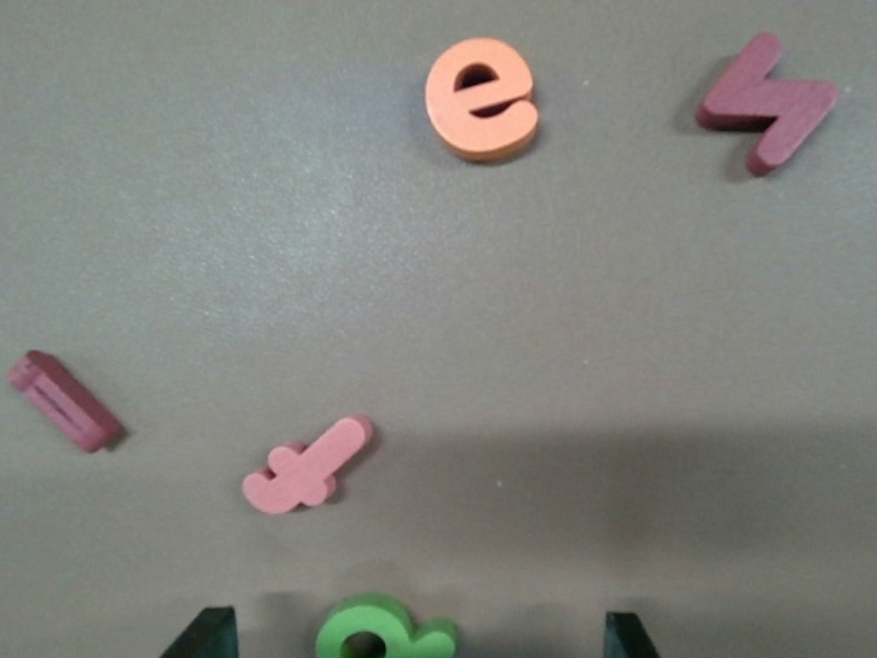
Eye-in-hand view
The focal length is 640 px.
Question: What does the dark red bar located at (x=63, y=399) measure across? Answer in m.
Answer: Roughly 0.011 m.

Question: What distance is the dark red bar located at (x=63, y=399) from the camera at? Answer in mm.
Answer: 155 mm, roughly.

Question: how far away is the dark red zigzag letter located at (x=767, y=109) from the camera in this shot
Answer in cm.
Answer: The dark red zigzag letter located at (x=767, y=109) sits about 14.4 cm away.

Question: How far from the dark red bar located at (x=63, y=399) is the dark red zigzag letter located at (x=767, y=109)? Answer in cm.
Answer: I'd say 18.1 cm.

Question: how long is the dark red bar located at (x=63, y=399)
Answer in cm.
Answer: 3.0 cm, roughly.

